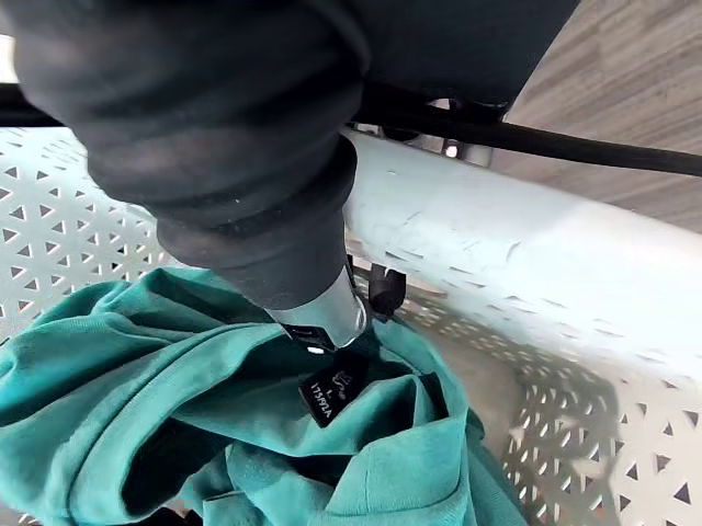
Is the surface at column 426, row 210 nearer to the point the photo was taken from than the surface at column 340, row 386? Answer in JSON.
=> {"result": true}
What is the distance between the camera and the surface at column 112, row 465 in m? Answer in JSON.
=> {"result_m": 0.101}
Distance from the surface at column 426, row 210 to the surface at column 112, row 465 in m? Answer in JSON.
=> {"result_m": 0.122}
Please report the distance between the lens and the surface at column 694, row 117. Measure in m. Answer in JSON.
=> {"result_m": 0.519}
Report the depth value at the surface at column 11, row 30. Measure in m. Answer in JSON.
=> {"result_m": 0.034}
Which sits in front relative to the camera, the surface at column 120, row 397 or the surface at column 304, row 430? Answer in JSON.
=> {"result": "surface at column 120, row 397"}
What's the straight distance from the surface at column 694, row 117 over to the surface at column 340, row 386 in m? Answer in JSON.
=> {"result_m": 0.757}
